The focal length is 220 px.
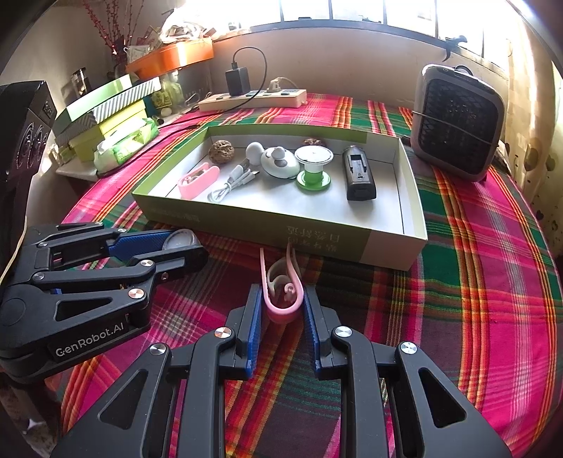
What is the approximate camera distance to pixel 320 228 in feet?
0.419

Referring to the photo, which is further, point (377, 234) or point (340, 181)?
point (340, 181)

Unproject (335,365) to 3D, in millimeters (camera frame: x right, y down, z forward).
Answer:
(20, 45, 65)

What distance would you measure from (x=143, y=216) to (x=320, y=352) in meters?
0.218

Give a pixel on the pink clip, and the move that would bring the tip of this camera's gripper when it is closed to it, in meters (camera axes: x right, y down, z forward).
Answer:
(282,299), offset (0.000, -0.001, -0.013)

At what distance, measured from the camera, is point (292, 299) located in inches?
4.41

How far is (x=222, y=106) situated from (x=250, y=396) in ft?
1.711

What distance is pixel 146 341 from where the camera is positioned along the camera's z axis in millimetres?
117

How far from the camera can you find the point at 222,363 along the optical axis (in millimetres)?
65

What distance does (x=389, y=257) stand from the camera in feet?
0.419

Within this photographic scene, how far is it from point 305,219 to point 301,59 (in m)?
0.570

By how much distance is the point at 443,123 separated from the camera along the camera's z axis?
0.555 ft

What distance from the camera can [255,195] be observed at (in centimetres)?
19.9

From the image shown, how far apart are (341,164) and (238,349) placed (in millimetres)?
206

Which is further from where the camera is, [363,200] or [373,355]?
[363,200]

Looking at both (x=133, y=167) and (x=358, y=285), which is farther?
(x=133, y=167)

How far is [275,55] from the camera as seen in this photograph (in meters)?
0.454

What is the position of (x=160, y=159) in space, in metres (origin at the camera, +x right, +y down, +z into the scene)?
(-0.188, -0.122, 0.291)
